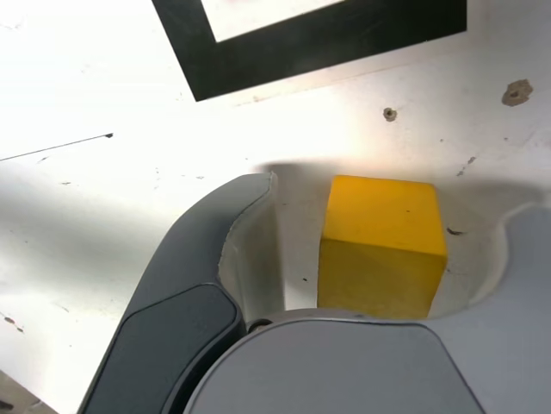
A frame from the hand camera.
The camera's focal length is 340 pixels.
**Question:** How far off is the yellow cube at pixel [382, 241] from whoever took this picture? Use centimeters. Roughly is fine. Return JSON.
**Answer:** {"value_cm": 11}

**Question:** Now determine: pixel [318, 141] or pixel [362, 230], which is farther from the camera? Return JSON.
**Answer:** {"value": "pixel [318, 141]"}

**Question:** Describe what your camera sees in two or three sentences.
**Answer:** A yellow block sits on a worn white surface, between the grey jaws of a gripper. Part of a thick black outline shows at the top of the view. The surface has small chips, specks and a thin dark line on the left.

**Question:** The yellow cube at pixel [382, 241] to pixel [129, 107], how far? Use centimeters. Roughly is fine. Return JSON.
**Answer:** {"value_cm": 12}

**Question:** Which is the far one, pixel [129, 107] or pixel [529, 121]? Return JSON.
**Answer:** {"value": "pixel [129, 107]"}

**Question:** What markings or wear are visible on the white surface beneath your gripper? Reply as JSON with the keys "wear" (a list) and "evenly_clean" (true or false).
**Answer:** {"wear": ["chips or holes", "dark specks", "thin dark line"], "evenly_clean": false}

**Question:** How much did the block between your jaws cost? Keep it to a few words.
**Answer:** Can't tell from the photo.

